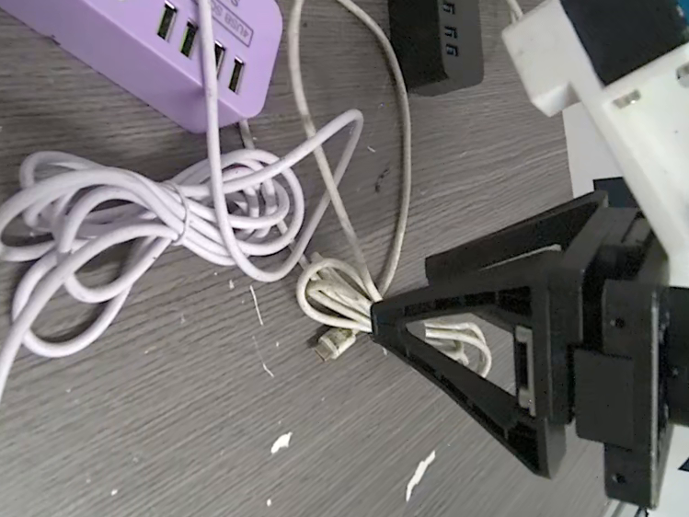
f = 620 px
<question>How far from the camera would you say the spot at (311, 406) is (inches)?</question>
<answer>11.2 inches</answer>
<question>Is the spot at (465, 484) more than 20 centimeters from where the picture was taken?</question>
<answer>yes</answer>
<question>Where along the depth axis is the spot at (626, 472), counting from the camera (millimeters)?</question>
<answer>185 millimeters</answer>
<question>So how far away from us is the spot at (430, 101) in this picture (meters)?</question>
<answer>0.379 meters</answer>
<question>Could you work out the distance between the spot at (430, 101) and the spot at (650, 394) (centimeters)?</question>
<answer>24.0 centimeters</answer>
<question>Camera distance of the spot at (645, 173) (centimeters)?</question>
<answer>19.0 centimeters</answer>
